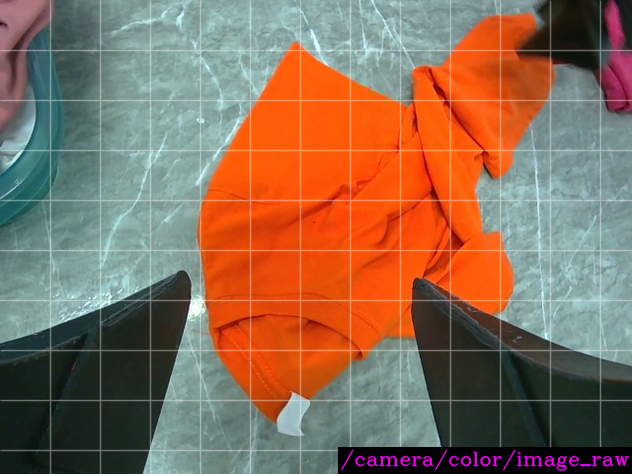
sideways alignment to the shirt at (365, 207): 5.0 cm to the right
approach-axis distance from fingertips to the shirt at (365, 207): 16.5 cm
